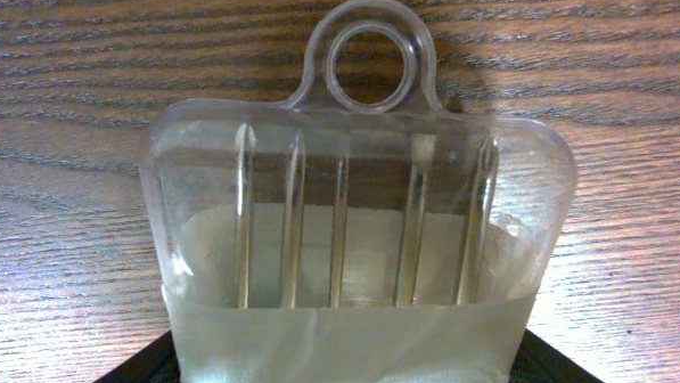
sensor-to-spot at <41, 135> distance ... 3.2 inches
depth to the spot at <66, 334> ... 3.9 inches
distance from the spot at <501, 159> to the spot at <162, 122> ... 3.0 inches
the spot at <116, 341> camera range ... 4.0 inches
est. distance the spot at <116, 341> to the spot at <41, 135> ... 2.2 inches
